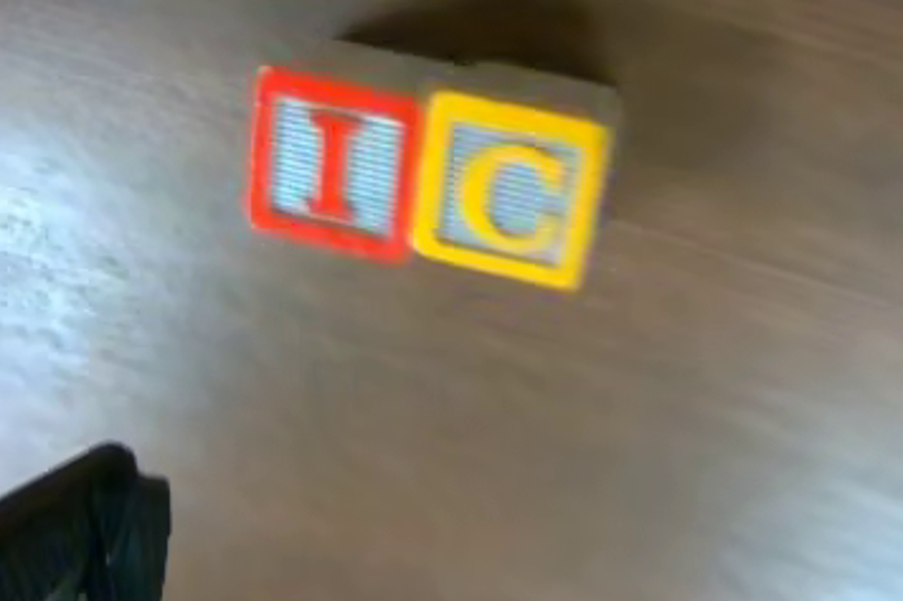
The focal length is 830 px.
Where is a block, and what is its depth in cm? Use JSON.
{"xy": [521, 125], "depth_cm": 13.0}
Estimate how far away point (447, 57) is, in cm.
15.9
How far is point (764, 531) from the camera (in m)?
0.182
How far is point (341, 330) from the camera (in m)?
0.183
